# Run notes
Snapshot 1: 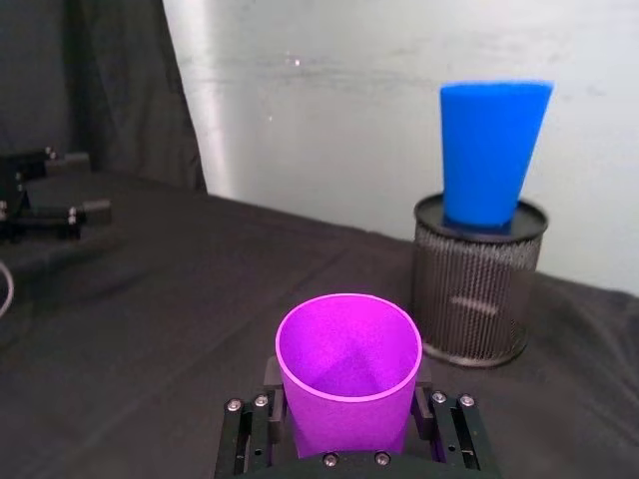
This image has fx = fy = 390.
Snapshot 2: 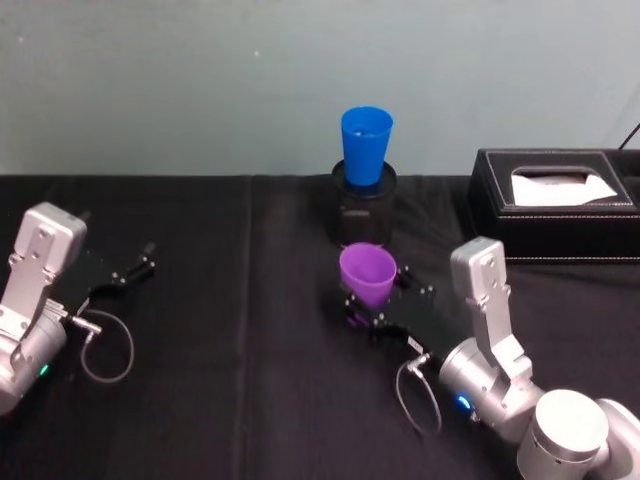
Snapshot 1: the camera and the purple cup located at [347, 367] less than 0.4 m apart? yes
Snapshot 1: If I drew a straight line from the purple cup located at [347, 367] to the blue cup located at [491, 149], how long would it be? 0.146 m
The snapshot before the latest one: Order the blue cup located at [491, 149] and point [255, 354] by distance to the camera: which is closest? the blue cup located at [491, 149]
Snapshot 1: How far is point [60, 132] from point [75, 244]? 0.380 m
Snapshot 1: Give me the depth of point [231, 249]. 0.442 m
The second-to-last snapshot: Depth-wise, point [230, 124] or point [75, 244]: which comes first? point [75, 244]
